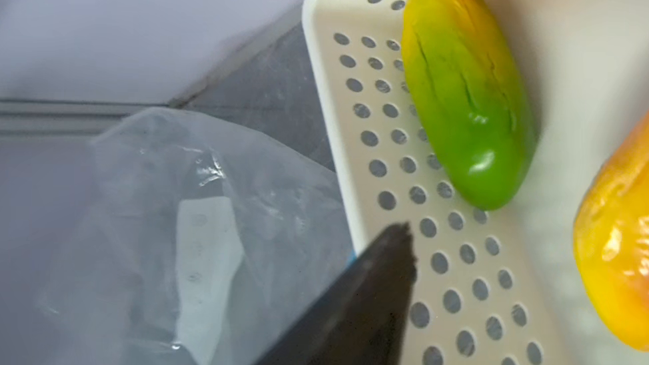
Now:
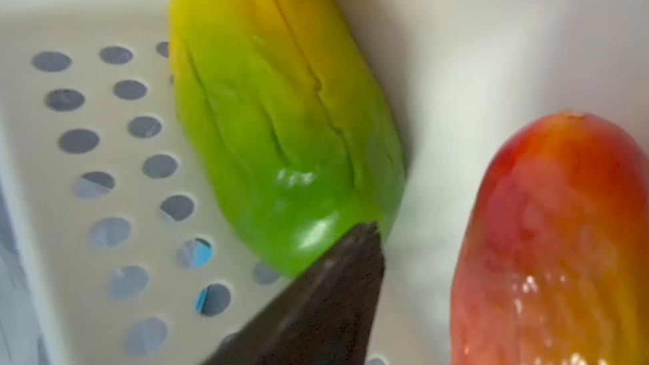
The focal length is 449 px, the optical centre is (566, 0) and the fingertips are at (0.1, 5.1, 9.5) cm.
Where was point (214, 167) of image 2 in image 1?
[427, 110]
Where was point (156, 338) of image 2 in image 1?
[391, 204]
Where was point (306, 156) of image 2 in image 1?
[485, 106]
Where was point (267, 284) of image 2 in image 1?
[446, 198]
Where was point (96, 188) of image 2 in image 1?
[363, 113]
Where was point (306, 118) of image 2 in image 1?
[486, 83]
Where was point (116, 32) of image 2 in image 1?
[369, 28]
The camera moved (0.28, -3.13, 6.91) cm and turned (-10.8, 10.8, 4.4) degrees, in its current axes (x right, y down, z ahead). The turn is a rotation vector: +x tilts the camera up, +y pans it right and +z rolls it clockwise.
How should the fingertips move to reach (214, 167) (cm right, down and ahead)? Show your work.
In image 1: (427, 110)
Lens distortion: small
With the camera's turn undone = (427, 110) rotated by (10.8, -10.8, -4.4) degrees = (340, 42)
Disparity in x = 340 − 214 = 126 px
Pixels from centre = 340 − 566 = -226 px
Depth = (focal length × move right − pixels from centre × move ahead) ÷ disparity = (449 × 0.28 − (-226) × 6.91) ÷ 126 = (125.72 − (-1561.66)) ÷ 126 = 1687.38 ÷ 126 = 13.4 cm
Right of the camera ≈ -10.6 cm
Down from the camera ≈ 4.7 cm
Offset = (right, down, depth) − fingertips = (-10.6, 4.7, 13.4) − (0.1, 5.1, 9.5) = (-10.7, -0.4, 3.9) cm
Between the fingers? no
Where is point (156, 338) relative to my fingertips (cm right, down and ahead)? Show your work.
In image 1: (391, 204)
Lens distortion: small
With the camera's turn undone = (391, 204) rotated by (10.8, -10.8, -4.4) degrees = (315, 138)
Disparity in y = 138 − 338 = -200 px
Pixels from centre = 138 − 0 = 138 px
Depth = (focal length × move down − pixels from centre × move ahead) ÷ disparity = (449 × (-3.13) − 138 × 6.91) ÷ (-200) = (-1405.37 − 953.58) ÷ (-200) = -2358.95 ÷ (-200) = 11.8 cm
Right of the camera ≈ -10.8 cm
Down from the camera ≈ 8.3 cm
Offset = (right, down, depth) − fingertips = (-10.8, 8.3, 11.8) − (0.1, 5.1, 9.5) = (-10.9, 3.2, 2.3) cm
Between the fingers? no
